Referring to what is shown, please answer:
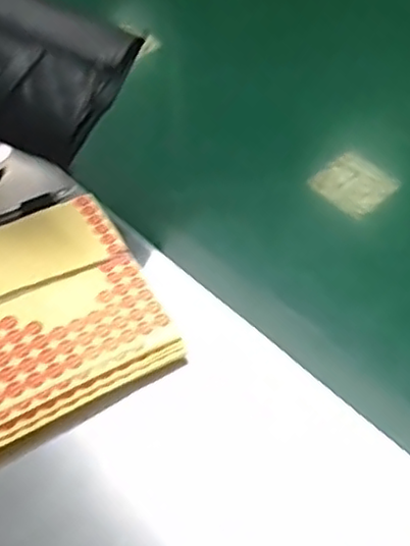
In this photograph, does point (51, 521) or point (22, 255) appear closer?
point (51, 521)

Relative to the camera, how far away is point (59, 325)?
0.544 metres

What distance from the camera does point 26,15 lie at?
607 mm

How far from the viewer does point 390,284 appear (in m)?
0.659

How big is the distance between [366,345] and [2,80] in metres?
0.383

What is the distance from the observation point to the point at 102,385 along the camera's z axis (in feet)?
1.695

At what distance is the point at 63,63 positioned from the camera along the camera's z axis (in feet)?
1.891

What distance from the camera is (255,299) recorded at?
0.608m

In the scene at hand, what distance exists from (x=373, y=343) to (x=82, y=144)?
312 millimetres

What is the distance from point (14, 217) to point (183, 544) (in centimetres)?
31.5

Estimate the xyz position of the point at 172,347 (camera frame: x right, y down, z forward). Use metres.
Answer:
(-0.023, 0.055, 0.537)

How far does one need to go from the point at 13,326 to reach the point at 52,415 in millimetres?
79

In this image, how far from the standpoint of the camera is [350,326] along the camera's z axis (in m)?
0.617

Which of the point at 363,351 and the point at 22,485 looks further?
the point at 363,351

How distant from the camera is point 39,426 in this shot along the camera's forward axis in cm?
50.1

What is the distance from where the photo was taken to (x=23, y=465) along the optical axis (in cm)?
50.7

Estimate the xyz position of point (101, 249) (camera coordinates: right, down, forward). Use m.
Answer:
(-0.084, -0.022, 0.587)

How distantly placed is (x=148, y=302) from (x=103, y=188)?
0.377 ft

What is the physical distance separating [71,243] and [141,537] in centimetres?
23.6

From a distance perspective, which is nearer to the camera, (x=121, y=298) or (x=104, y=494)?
(x=104, y=494)

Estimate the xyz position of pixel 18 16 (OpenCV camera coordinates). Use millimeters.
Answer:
(-164, -228, 606)
